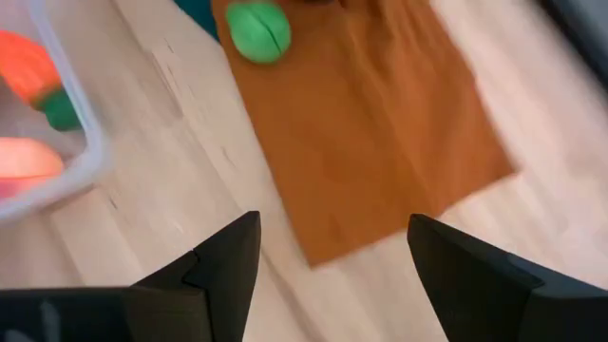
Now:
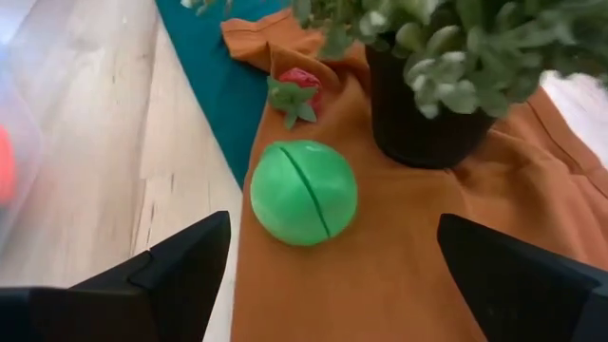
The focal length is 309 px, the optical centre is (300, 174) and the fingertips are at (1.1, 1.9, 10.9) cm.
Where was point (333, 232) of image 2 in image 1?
[284, 51]
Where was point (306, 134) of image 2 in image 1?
out of view
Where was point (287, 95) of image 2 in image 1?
out of view
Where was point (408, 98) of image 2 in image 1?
out of view
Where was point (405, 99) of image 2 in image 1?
out of view
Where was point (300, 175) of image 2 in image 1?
[263, 24]
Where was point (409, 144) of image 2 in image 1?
out of view
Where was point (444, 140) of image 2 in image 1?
out of view
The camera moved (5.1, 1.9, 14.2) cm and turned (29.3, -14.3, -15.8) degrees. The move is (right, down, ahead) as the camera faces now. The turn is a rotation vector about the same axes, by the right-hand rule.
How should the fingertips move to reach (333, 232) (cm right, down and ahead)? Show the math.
Same point in image 1: (284, 51)
Lens distortion: small
Without the rotation = (284, 51) rotated by (-29.3, 14.3, 15.8) degrees = (373, 224)
Disparity in x = 373 - 333 = 40 px
Pixels from centre = 373 - 300 = 73 px
Depth = (focal length * move right - pixels from centre * move ahead) / disparity = (309 * 5.1 - 73 * 14.2) / 40 = (1575.9 - 1036.6) / 40 = 539.3 / 40 = 13.5 cm
Right of the camera = (x - centre x) * depth / focal length = (333 - 300) * 13.5 / 309 = 1.4 cm
Down from the camera = (y - centre y) * depth / focal length = (232 - 174) * 13.5 / 309 = 2.5 cm
From the fingertips = (right, down, depth) - fingertips = (1.4, 2.5, 13.5) - (1.1, 1.9, 10.9) = (0.3, 0.6, 2.6) cm
Would closing now pinch that exact spot? no
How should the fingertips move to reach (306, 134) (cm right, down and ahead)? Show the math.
Same point in image 1: out of view, so can't triangulate
Depth by eye ~ 19.6 cm
Right of the camera = (x - centre x) * depth / focal length = (306 - 300) * 19.6 / 309 = 0.4 cm
Down from the camera = (y - centre y) * depth / focal length = (134 - 174) * 19.6 / 309 = -2.5 cm
From the fingertips = (right, down, depth) - fingertips = (0.4, -2.5, 19.6) - (1.1, 1.9, 10.9) = (-0.7, -4.4, 8.7) cm
Would closing now pinch that exact spot? no
